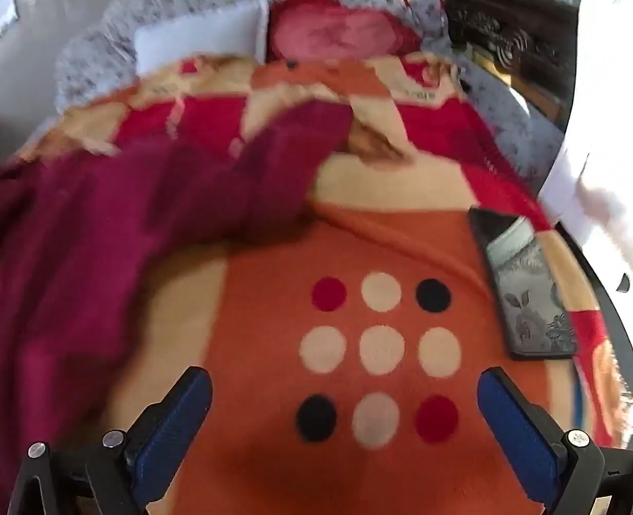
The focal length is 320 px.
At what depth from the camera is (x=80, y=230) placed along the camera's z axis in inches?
8.95

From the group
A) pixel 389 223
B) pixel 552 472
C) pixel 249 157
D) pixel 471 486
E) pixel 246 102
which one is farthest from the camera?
pixel 246 102

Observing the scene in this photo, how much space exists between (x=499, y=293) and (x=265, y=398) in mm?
177

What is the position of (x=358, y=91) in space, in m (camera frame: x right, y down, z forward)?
(0.065, -0.273, 0.471)

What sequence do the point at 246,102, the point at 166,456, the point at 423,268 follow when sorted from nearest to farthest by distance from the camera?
the point at 166,456
the point at 423,268
the point at 246,102

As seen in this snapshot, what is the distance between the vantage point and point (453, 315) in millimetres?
203

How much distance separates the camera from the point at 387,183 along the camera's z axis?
0.982 feet

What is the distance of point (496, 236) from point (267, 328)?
199mm

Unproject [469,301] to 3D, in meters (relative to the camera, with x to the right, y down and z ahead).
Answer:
(0.108, 0.031, 0.206)

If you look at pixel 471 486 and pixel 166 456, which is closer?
pixel 166 456

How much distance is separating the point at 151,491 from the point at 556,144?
0.754 metres

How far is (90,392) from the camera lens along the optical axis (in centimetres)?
16.3

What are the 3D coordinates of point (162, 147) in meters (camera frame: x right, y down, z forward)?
(-0.142, -0.102, 0.257)

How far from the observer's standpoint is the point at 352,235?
26.5 centimetres

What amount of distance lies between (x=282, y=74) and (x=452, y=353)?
52.5cm

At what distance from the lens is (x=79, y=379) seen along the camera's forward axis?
0.159 m

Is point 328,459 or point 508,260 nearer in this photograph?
point 328,459

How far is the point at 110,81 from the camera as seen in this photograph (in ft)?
2.443

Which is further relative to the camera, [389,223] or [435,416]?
[389,223]

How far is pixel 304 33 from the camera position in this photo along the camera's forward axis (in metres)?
0.717

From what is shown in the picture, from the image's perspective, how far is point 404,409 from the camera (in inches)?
6.68

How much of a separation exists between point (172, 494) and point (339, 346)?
147mm

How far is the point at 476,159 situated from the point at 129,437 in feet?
1.523
